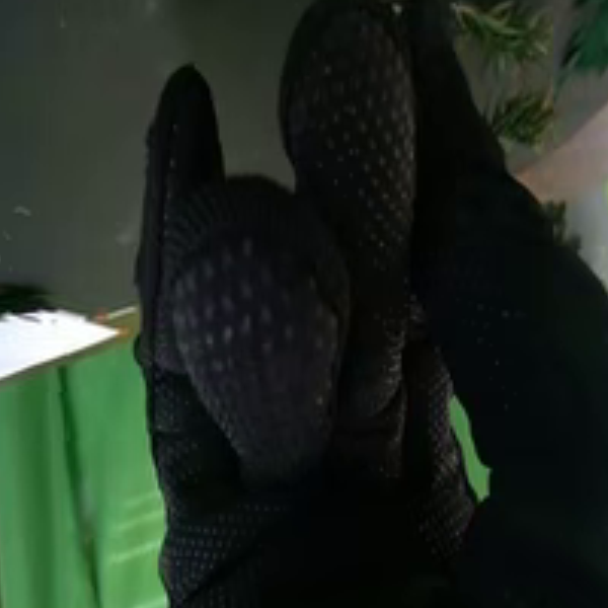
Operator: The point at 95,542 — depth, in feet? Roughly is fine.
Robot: 4ft
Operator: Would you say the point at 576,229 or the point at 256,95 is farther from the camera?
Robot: the point at 576,229
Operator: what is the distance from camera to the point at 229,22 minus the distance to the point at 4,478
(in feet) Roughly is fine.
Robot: -4ft
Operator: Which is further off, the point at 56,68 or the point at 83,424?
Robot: the point at 83,424
